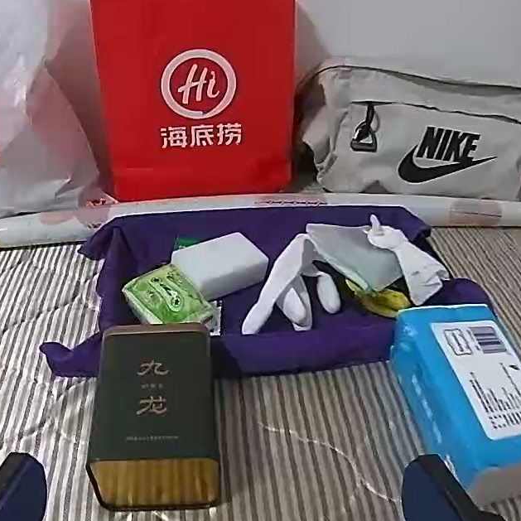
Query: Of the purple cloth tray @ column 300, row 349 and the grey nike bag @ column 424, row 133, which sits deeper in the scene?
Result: The grey nike bag is the more distant one.
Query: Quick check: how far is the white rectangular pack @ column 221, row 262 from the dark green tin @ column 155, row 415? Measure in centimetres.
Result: The distance is about 20.3 cm.
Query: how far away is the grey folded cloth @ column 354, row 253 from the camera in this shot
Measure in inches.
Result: Approximately 17.4 in.
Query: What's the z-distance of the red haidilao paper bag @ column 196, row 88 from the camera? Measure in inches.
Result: I'd say 21.2 in.
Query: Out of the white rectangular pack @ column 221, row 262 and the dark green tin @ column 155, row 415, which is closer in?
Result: I'd say the dark green tin.
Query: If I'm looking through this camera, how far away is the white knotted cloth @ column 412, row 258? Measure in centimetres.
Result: Maybe 43.9 cm.
